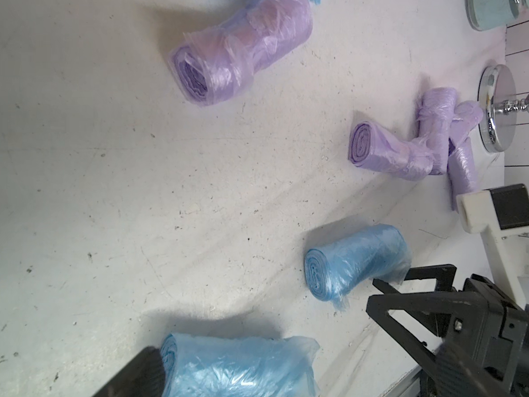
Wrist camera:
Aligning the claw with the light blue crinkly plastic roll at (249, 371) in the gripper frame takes 2.6 cm left and 9.3 cm down.
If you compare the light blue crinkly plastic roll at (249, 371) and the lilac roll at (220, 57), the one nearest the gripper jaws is the light blue crinkly plastic roll.
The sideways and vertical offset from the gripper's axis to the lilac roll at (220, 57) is 3.9 cm left and 7.3 cm up.
